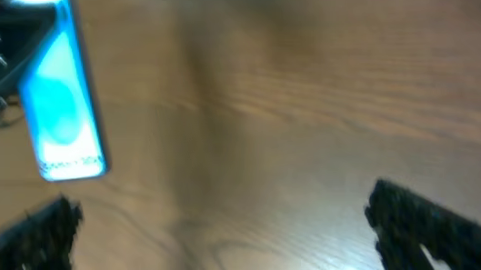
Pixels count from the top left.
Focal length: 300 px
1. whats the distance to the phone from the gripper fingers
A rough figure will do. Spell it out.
seven inches
